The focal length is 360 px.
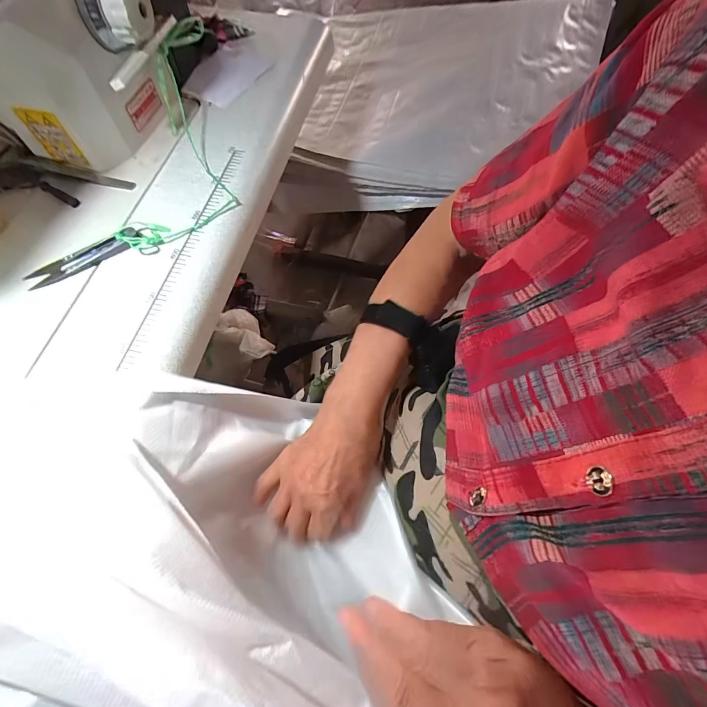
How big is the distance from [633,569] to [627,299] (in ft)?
0.418

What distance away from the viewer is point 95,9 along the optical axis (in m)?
0.293

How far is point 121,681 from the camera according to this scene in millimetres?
166

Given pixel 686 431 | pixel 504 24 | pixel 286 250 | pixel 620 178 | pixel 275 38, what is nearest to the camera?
pixel 686 431

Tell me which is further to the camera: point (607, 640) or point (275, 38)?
point (275, 38)

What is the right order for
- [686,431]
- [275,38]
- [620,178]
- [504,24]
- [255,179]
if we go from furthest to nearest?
[504,24], [275,38], [255,179], [620,178], [686,431]

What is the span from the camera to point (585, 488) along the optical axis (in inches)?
7.45

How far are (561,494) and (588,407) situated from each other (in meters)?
0.050

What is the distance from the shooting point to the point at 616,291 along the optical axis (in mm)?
181

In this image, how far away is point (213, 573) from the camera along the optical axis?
251 millimetres

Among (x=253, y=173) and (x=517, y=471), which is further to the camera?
(x=253, y=173)

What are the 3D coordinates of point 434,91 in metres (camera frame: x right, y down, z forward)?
(0.140, -0.453, 0.619)

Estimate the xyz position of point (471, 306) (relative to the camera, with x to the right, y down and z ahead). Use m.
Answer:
(0.085, -0.034, 0.258)

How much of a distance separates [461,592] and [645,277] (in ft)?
0.856

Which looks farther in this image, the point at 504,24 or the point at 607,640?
the point at 504,24

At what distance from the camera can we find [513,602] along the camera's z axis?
21.3cm

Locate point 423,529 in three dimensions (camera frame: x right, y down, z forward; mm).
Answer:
(59, 148, 300)

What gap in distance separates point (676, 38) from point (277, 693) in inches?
14.91

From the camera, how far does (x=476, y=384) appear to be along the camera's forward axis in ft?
0.809

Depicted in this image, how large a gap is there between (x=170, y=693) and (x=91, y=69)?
0.454 m

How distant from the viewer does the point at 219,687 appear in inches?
6.91

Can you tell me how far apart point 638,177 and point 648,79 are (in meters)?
0.044

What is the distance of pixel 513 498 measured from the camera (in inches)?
8.28
